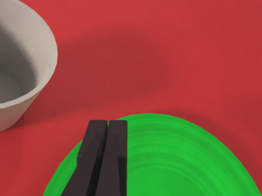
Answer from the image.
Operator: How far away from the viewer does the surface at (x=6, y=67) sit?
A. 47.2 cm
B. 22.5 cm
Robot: B
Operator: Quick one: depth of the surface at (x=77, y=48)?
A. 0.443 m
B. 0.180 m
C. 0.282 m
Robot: C
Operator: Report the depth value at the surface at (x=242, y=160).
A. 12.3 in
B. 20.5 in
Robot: A
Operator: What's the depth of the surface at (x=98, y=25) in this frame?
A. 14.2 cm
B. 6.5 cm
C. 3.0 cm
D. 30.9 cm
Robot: D
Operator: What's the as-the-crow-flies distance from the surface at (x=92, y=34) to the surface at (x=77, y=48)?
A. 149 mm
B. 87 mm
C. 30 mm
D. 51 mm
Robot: C
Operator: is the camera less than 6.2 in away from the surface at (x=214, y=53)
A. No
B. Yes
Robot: A
